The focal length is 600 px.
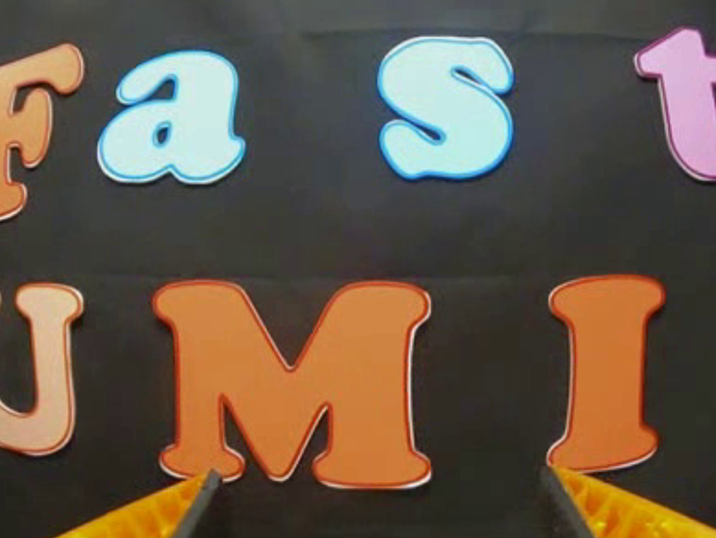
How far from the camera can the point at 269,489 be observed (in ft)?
2.373

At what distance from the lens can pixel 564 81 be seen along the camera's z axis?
2.587 feet

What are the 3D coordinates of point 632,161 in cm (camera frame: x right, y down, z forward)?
(37.8, -16.6, 76.1)

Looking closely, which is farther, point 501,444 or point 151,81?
point 151,81

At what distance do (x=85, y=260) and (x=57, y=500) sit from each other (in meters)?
0.410

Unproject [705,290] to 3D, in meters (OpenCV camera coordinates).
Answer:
(0.468, 0.041, 0.722)

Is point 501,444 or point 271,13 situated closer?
point 501,444

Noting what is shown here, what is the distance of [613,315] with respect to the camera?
724 millimetres

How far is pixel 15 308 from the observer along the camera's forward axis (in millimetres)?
805

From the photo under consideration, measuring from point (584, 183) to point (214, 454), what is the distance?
634 millimetres

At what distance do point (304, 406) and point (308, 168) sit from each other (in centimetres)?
35.3

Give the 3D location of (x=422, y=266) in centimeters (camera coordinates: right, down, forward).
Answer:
(8.1, -0.3, 75.6)

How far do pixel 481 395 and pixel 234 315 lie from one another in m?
0.330

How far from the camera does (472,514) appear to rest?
0.697 meters

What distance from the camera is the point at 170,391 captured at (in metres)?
0.761

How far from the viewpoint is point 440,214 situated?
766mm

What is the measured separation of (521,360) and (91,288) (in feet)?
1.933

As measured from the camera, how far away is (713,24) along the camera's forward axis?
80.4 centimetres

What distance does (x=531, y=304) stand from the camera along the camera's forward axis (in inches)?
28.98

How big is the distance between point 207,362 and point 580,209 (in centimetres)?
53.7
